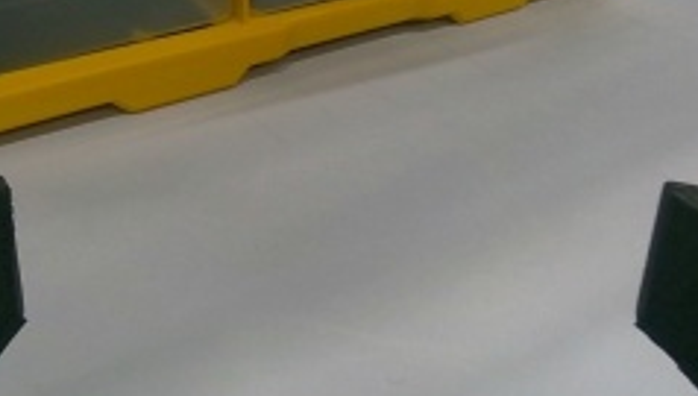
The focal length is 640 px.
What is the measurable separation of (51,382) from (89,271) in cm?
4.0

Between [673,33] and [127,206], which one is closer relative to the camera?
[127,206]

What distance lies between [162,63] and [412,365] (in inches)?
6.21

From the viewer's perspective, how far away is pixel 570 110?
0.30 metres

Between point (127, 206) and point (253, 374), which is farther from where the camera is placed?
point (127, 206)

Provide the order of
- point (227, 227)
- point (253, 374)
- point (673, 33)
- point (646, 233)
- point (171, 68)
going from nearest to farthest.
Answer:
point (253, 374) < point (227, 227) < point (646, 233) < point (171, 68) < point (673, 33)

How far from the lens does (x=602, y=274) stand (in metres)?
0.21

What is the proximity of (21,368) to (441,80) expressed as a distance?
0.725ft

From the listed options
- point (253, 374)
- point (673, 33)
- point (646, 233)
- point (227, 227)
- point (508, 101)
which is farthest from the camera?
point (673, 33)

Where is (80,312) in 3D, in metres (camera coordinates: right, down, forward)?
(-0.078, 0.033, 0.178)

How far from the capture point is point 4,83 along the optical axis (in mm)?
226

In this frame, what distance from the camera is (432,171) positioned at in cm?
25.0

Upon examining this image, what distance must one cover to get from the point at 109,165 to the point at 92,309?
0.07 m

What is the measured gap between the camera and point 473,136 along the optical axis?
272 mm

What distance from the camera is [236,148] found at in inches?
9.83

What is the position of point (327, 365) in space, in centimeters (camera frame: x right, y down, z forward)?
(-0.6, 4.5, 17.5)

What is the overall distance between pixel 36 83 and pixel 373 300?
0.494ft

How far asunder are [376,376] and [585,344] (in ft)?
0.20

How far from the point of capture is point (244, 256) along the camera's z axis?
0.20 meters

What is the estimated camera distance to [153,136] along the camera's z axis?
0.25m

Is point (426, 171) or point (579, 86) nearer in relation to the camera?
point (426, 171)

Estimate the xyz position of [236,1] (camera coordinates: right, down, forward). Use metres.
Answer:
(-0.050, -0.087, 0.275)

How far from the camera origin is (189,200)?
221 millimetres
